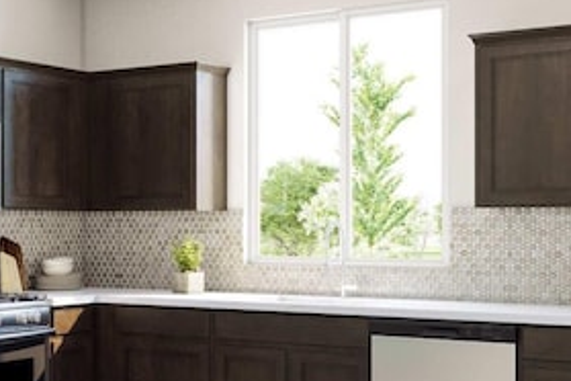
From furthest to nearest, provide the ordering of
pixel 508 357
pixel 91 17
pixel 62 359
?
pixel 91 17 > pixel 62 359 > pixel 508 357

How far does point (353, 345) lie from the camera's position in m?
5.40

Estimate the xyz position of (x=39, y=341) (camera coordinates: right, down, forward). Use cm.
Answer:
(-125, 76, 579)

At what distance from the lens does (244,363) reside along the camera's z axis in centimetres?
572

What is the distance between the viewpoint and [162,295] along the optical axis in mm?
6105

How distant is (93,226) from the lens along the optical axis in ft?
23.3

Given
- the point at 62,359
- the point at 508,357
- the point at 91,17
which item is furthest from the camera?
the point at 91,17

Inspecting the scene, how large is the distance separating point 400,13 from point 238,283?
1745 millimetres

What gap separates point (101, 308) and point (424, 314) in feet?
6.23

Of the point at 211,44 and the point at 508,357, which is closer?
the point at 508,357

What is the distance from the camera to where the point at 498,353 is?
5.00m

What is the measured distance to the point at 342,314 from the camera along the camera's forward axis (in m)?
5.41

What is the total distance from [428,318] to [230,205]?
5.82 feet

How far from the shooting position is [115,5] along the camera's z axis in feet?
23.2

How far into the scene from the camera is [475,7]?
231 inches

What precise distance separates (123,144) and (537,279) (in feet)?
8.18

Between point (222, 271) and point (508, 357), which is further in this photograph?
point (222, 271)

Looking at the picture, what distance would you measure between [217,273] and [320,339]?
4.17 feet

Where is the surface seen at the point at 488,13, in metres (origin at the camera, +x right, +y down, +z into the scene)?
(1.00, -0.87, 5.82)

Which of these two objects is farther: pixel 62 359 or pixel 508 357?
pixel 62 359

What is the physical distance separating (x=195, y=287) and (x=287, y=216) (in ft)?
2.15

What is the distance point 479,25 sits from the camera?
583 cm

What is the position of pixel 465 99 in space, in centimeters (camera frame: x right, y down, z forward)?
(90, -46, 588)
